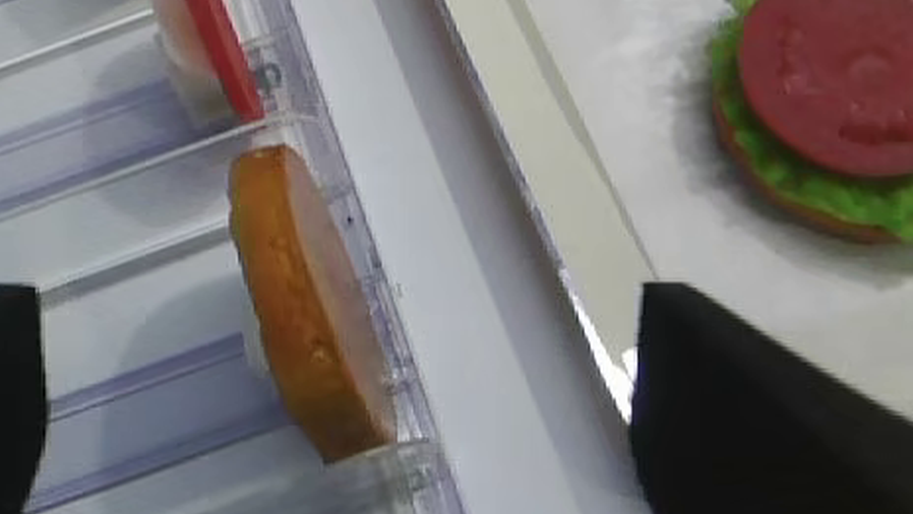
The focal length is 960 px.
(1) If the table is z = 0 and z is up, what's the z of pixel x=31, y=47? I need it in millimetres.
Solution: 0
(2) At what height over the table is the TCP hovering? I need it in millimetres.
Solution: 209
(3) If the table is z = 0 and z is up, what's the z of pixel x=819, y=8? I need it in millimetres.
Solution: 33
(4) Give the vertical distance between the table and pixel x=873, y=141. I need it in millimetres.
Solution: 31
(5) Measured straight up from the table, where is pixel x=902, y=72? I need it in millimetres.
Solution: 32
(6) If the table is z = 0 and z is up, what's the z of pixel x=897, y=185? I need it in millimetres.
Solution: 24
